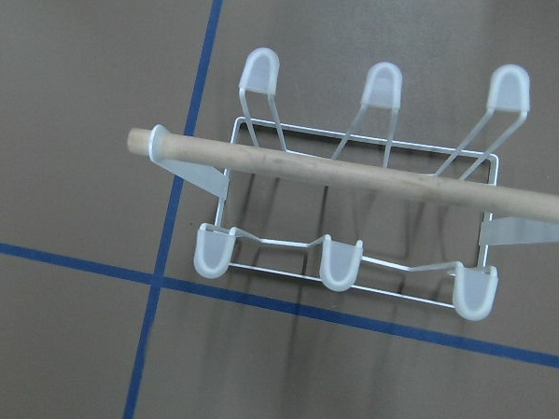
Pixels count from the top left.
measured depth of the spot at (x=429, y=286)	36.1 cm.
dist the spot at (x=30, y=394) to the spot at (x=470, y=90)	48.2 cm.
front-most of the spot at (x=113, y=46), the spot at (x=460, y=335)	The spot at (x=460, y=335).
